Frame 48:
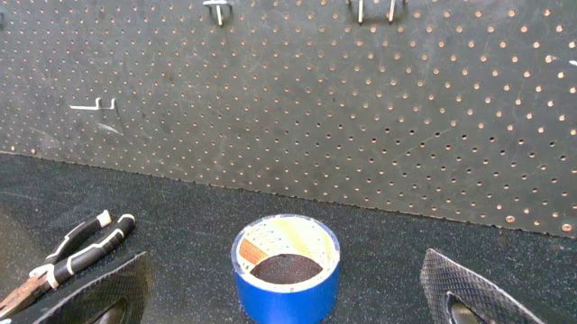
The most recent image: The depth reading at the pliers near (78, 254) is 302 millimetres.
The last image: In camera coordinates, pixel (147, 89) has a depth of 404 millimetres.
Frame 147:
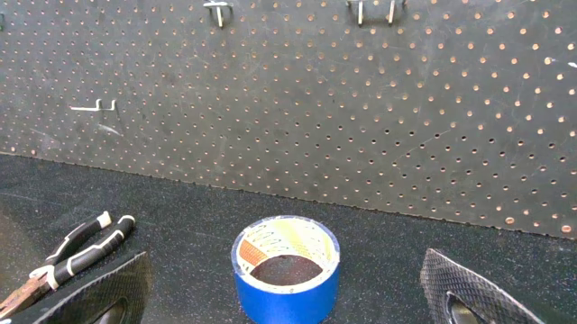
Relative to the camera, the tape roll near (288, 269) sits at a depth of 300 millimetres.
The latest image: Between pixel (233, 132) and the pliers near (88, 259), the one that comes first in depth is the pliers near (88, 259).
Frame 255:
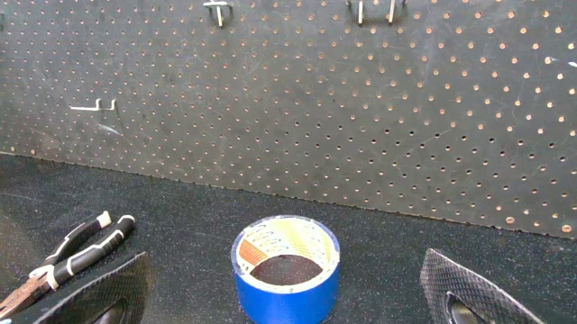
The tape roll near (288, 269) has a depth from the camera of 299 millimetres.
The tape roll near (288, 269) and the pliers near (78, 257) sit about 216 millimetres from each other.
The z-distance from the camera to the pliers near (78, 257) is 300 millimetres.
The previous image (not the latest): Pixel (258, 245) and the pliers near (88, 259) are 182 millimetres apart.
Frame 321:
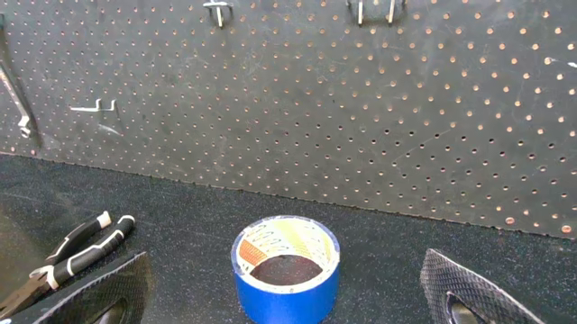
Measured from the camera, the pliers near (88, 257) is 306 millimetres away.
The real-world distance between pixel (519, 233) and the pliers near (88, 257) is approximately 471 millimetres.
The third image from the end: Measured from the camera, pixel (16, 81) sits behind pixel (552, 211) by 153 millimetres.
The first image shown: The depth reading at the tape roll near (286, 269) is 298 millimetres.
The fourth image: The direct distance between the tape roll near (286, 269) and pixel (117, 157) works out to 341 millimetres.
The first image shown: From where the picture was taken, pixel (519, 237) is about 324 millimetres away.
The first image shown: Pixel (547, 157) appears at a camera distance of 294 millimetres.
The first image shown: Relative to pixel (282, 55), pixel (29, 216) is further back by 50 millimetres.
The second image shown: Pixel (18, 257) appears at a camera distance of 322 millimetres.
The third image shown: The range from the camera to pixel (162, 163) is 449 millimetres.
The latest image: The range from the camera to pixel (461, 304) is 78 millimetres.
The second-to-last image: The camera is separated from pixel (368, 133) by 338 millimetres.
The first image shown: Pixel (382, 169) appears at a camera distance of 351 millimetres.
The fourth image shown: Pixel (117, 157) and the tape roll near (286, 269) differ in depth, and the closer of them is the tape roll near (286, 269).
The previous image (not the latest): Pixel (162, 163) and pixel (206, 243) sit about 176 millimetres from each other.
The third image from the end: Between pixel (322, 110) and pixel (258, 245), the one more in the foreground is pixel (258, 245).
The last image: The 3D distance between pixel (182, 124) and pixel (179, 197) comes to 103 millimetres.
